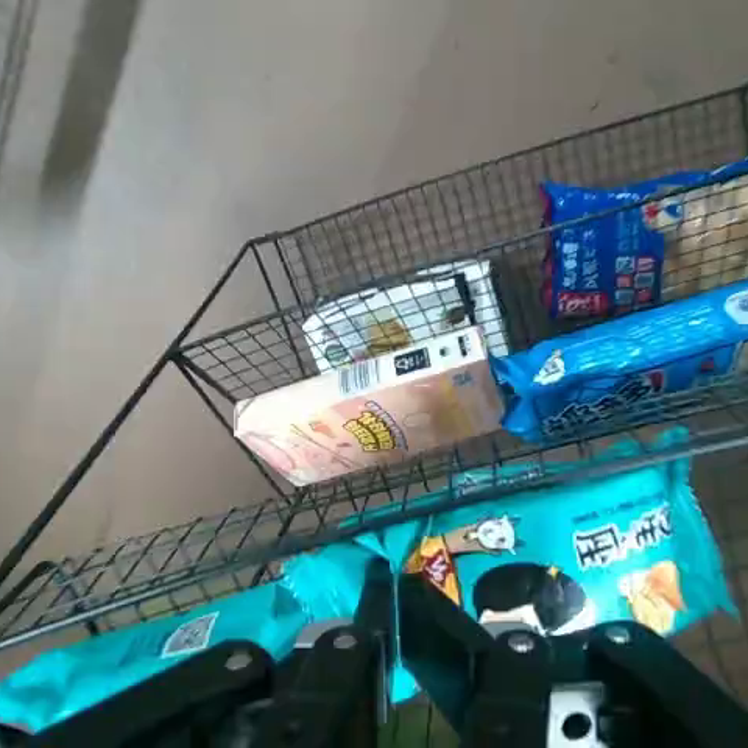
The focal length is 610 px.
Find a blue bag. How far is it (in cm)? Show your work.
Position in the image: (742, 328)
Endpoints: (703, 294), (727, 374)
Apparent size = √((727 − 703)² + (374 − 294)²) = 84 px
Real size ≈ 4.6 cm
Distance = focal length × real size / apparent size = 610 × 4.6 / 84 = 33.4 cm
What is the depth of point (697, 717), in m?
0.085
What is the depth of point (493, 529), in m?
0.166
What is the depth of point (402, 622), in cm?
12.3
